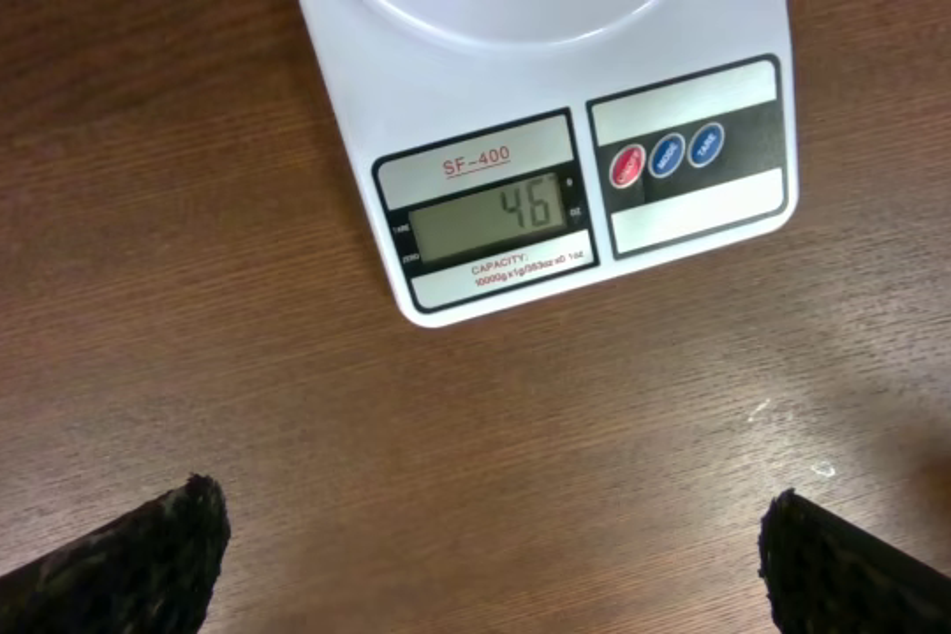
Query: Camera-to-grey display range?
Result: 19.7 cm
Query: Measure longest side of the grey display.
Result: 5.1 cm
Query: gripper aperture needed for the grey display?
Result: 1.7 cm
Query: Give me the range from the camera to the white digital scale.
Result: 19.0 cm
